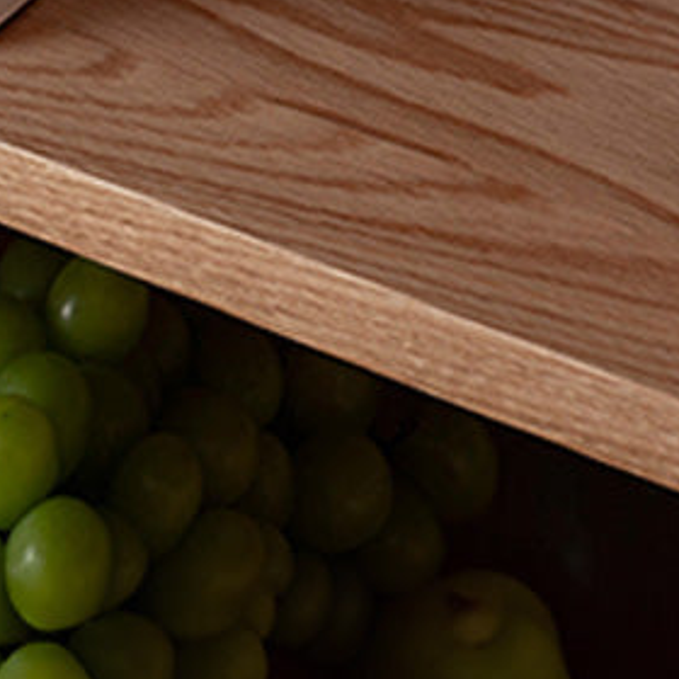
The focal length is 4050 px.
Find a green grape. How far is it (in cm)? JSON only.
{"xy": [59, 563], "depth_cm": 89.8}
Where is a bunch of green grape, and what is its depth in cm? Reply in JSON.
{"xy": [78, 566], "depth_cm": 89.9}
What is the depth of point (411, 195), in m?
0.849
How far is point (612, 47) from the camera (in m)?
0.889
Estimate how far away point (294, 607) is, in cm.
100.2
